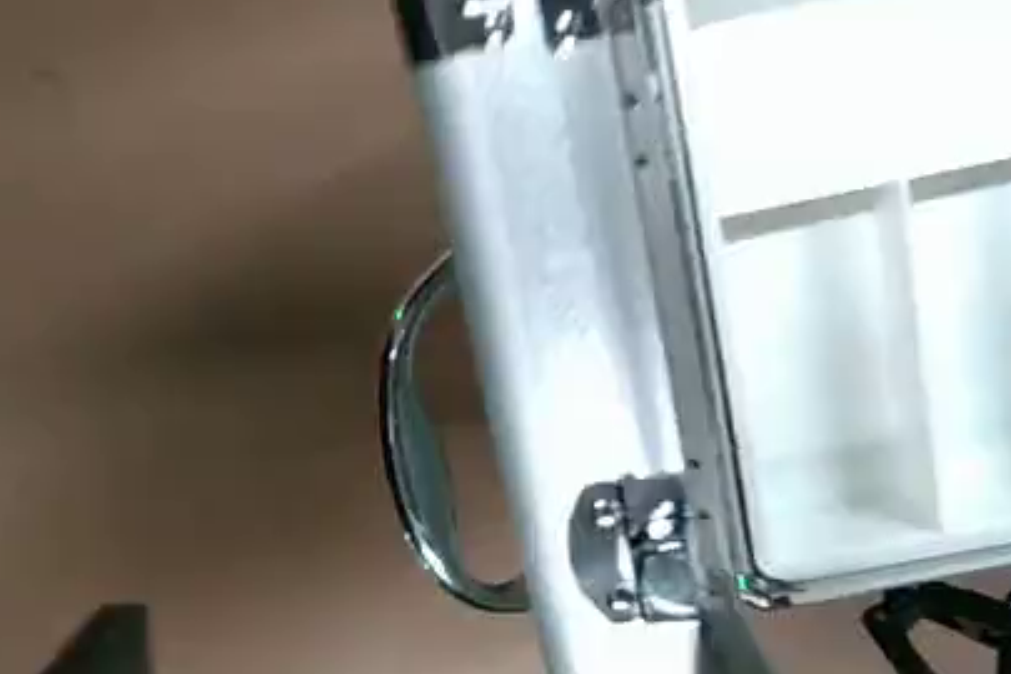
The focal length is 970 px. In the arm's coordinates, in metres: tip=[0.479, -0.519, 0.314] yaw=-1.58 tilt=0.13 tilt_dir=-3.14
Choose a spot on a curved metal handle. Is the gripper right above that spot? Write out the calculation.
Curved metal handle: pixel (410, 448)
Going straight down, the gripper lands at: (470, 251)
Error right in the picture ≈ -0.012 m
Error up in the picture ≈ -0.015 m
Picture right, in the arm's axes = (cos(yaw), sin(yaw)) = (cos(-1.58), sin(-1.58)) = (-0.009, -1.000)
Picture up, in the arm's axes = (-sin(yaw), cos(yaw)) = (1.000, -0.009)
Move = error right × picture right + error up × picture up = -0.012 × (-0.009, -1.000) + (-0.015) × (1.000, -0.009) = (-0.015, 0.012) m
Target = tip + move = (0.479, -0.519) + (-0.015, 0.012) = (0.464, -0.507) m
Distance to move = √((-0.015)² + 0.012²) = 0.019 m
Lined up (within 0.02 m)? 0.019 < 0.02, so yes
